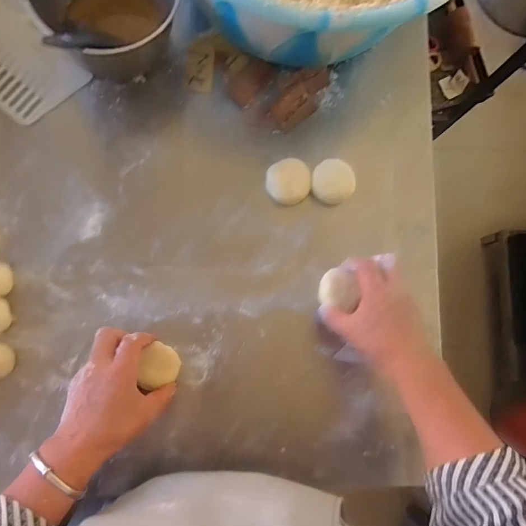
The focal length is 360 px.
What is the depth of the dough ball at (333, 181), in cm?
48.5
